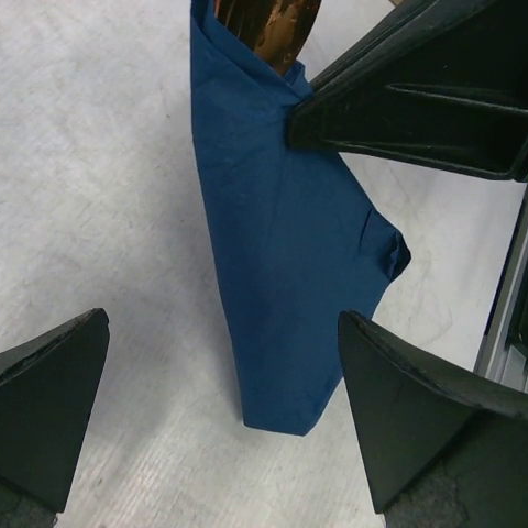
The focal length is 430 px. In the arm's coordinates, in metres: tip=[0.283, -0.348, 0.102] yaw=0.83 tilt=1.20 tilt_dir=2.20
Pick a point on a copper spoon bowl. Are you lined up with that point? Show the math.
Copper spoon bowl: pixel (274, 28)
Going straight down, the gripper lands at: (154, 340)
Error right in the image ≈ -0.002 m
Error up in the image ≈ 0.089 m
Image right, in the arm's axes = (cos(yaw), sin(yaw)) = (cos(0.83), sin(0.83)) = (0.675, 0.738)
Image up, in the arm's axes = (-sin(yaw), cos(yaw)) = (-0.738, 0.675)
Move = error right × image right + error up × image up = -0.002 × (0.675, 0.738) + 0.089 × (-0.738, 0.675) = (-0.067, 0.059) m
Goal = tip + move = (0.283, -0.348) + (-0.067, 0.059) = (0.216, -0.289) m
Distance to move = √((-0.067)² + 0.059²) = 0.089 m
Lined up (within 0.02 m)? 0.089 ≥ 0.02, so no
